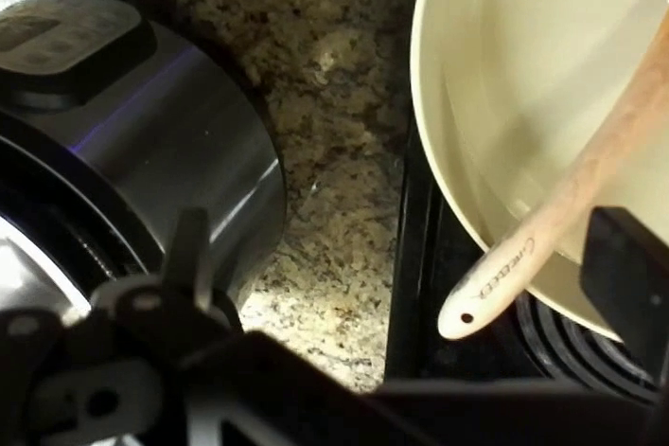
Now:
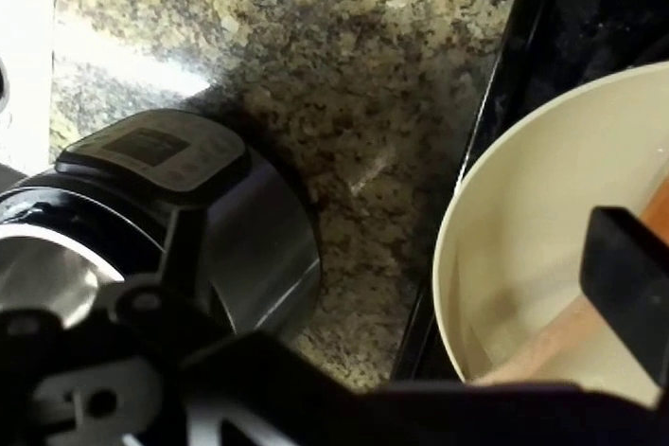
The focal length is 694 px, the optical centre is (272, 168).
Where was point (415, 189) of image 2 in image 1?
[377, 33]
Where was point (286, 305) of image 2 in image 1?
[241, 218]
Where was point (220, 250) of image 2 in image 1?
[123, 148]
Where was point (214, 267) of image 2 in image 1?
[117, 171]
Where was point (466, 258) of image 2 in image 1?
[458, 87]
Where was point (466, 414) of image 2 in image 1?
on the gripper
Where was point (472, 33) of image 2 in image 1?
out of view
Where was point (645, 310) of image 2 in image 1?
on the gripper
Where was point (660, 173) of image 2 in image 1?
out of view
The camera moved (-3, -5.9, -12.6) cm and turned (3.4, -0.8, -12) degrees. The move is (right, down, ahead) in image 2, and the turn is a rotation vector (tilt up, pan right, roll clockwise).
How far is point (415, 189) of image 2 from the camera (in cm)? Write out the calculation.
Same point in image 1: (377, 33)
Lens distortion: small
With the camera's turn undone = (377, 33) rotated by (-3.4, 0.8, 12) degrees = (407, 100)
Shift in y = 100 - 189 = -89 px
Pixels from centre = 100 - 168 = -68 px
Depth = (focal length * move down - pixels from centre * move ahead) / shift = (694 * (-5.9) - (-68) * (-12.6)) / (-89) = (-4094.6 - 856.8) / (-89) = -4951.4 / (-89) = 55.6 cm
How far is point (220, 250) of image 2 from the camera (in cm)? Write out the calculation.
Same point in image 1: (123, 148)
Lens distortion: small
With the camera's turn undone = (123, 148) rotated by (-3.4, 0.8, 12) degrees = (136, 159)
Shift in y = 159 - 250 = -91 px
Pixels from centre = 159 - 168 = -9 px
Depth = (focal length * move down - pixels from centre * move ahead) / shift = (694 * (-5.9) - (-9) * (-12.6)) / (-91) = (-4094.6 - 113.4) / (-91) = -4208 / (-91) = 46.2 cm
